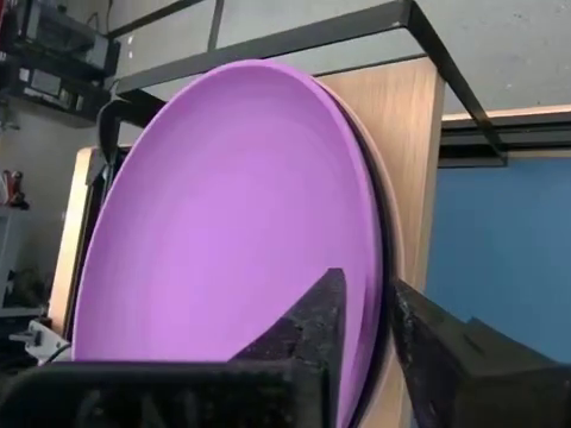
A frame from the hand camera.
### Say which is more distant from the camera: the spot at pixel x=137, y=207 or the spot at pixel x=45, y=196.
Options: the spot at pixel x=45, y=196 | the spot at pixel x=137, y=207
the spot at pixel x=45, y=196

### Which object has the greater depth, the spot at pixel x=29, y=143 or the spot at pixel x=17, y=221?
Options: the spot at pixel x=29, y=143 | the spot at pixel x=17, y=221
the spot at pixel x=29, y=143

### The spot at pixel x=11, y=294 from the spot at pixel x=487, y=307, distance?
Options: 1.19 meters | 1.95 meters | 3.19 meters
3.19 meters

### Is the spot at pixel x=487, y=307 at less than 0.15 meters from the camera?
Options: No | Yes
No

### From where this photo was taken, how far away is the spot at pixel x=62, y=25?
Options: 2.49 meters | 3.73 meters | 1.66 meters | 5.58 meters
2.49 meters

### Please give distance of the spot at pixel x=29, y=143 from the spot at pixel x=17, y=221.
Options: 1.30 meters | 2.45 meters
1.30 meters

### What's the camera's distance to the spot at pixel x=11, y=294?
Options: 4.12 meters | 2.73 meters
2.73 meters

